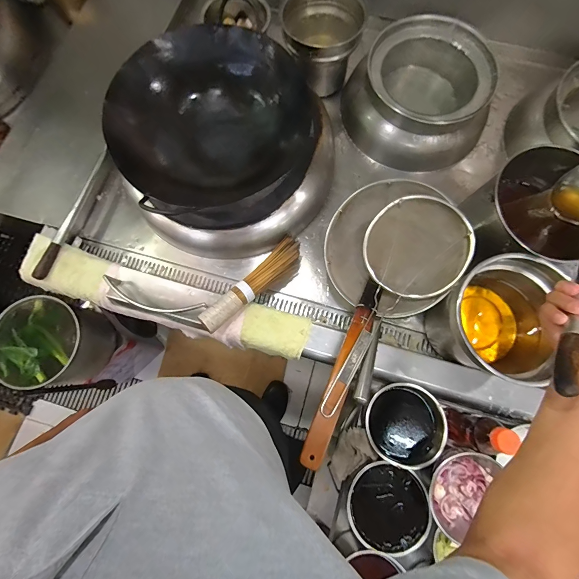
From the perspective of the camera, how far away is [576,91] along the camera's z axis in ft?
2.630

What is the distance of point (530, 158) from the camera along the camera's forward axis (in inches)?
23.55

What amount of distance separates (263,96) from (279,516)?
2.489ft

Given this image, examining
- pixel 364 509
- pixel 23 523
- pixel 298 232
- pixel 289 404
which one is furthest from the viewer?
pixel 289 404

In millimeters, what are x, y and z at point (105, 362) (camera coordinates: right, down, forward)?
(-641, 253, 1089)

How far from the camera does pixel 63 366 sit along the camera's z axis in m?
0.903

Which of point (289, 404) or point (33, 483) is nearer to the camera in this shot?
point (33, 483)

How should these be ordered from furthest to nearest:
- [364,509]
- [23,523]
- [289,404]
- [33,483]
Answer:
1. [289,404]
2. [364,509]
3. [33,483]
4. [23,523]

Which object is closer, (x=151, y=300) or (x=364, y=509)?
(x=364, y=509)

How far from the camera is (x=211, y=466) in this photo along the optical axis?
30.1 cm

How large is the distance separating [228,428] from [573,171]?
0.734 meters

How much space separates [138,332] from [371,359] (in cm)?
88.5

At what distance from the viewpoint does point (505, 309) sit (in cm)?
68.2

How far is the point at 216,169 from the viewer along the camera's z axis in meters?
0.745

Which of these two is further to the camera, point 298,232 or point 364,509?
point 298,232

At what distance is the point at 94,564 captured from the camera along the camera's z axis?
0.188m

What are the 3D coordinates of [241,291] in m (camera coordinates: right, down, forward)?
(-0.106, 0.004, 0.684)

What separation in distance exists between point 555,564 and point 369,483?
0.359 metres

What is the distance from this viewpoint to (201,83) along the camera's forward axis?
73.1cm

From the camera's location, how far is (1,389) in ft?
4.525

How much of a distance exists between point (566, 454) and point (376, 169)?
745 millimetres

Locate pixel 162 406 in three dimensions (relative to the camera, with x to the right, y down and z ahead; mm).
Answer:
(-158, 146, 389)

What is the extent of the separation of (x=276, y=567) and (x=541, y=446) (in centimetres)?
31.8
